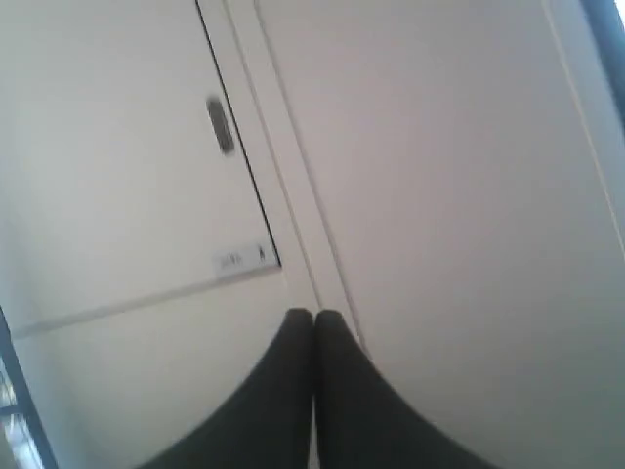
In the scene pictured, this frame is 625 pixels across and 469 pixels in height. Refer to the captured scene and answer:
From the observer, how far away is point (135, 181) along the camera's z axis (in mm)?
940

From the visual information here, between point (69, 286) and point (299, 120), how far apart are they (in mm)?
567

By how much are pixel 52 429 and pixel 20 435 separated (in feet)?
0.20

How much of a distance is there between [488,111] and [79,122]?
776 millimetres

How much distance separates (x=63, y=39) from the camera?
0.93 meters

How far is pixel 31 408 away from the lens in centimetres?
100.3

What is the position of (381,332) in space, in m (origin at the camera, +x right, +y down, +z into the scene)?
(0.138, 0.232, 0.948)

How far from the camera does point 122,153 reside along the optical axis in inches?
36.92

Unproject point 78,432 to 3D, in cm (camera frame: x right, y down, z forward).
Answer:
(-48.5, 45.4, 101.4)

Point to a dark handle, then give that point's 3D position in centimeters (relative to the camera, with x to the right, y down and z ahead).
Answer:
[221,125], at (-17.1, -16.9, 91.7)

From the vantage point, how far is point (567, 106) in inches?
34.58

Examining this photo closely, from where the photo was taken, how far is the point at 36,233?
0.96 meters

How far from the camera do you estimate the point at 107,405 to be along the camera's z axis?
1004mm

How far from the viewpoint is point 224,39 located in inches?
35.67

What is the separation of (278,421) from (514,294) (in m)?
0.95
